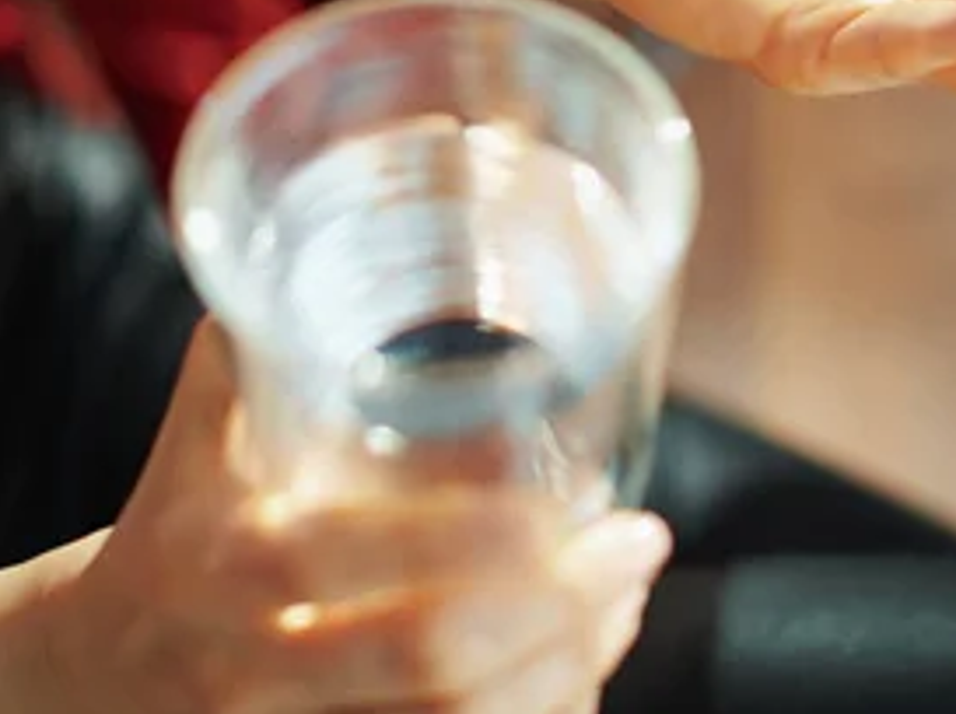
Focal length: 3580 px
The physical width of the glass of water near (x=442, y=246) comes out to 8.7 cm.
The glass of water near (x=442, y=246) appears at a camera distance of 65.2 cm.
